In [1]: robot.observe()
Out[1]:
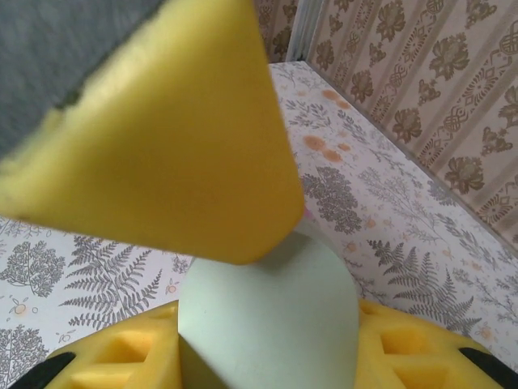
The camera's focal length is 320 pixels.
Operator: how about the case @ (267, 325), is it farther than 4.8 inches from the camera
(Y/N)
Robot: N
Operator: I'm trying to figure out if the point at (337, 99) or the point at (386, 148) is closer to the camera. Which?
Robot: the point at (386, 148)
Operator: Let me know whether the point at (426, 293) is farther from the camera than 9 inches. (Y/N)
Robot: Y
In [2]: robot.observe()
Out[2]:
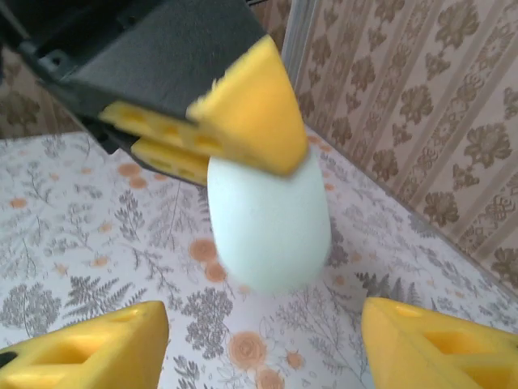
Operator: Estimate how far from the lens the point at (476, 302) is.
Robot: ~17.7 inches
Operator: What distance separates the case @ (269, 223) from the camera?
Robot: ~4.0 inches
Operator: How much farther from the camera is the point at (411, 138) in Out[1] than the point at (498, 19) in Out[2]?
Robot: 6.4 inches
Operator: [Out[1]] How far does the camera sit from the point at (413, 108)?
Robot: ~23.3 inches
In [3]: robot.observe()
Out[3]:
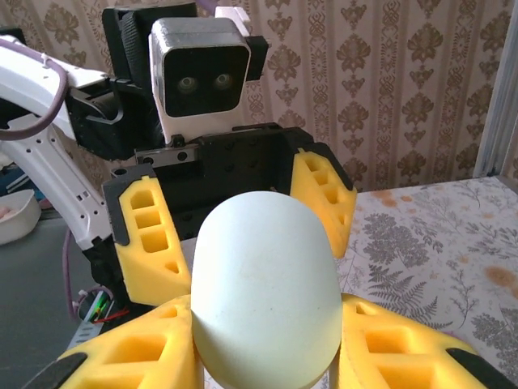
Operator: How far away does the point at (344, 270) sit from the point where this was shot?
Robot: ~21.2 inches
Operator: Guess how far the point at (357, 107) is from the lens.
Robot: ~27.5 inches
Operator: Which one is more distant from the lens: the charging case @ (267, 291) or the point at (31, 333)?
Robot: the point at (31, 333)
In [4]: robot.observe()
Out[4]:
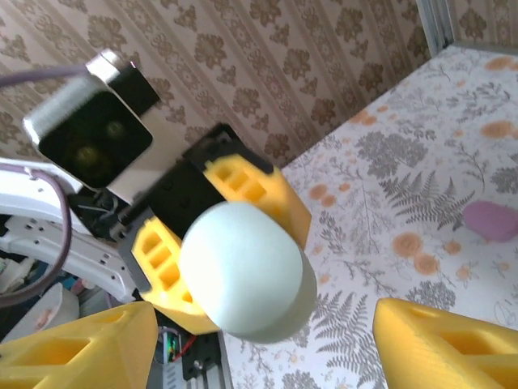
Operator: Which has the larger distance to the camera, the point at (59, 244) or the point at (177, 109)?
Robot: the point at (177, 109)
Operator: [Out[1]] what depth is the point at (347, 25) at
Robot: ~26.9 inches
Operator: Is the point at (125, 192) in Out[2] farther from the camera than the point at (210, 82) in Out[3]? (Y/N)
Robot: Y
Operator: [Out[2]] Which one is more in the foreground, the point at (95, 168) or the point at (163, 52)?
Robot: the point at (163, 52)
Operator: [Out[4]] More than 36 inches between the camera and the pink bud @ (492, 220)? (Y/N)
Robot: N
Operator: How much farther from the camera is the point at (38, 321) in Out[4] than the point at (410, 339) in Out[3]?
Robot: 30.5 inches
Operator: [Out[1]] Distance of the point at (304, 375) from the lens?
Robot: ~2.4 inches
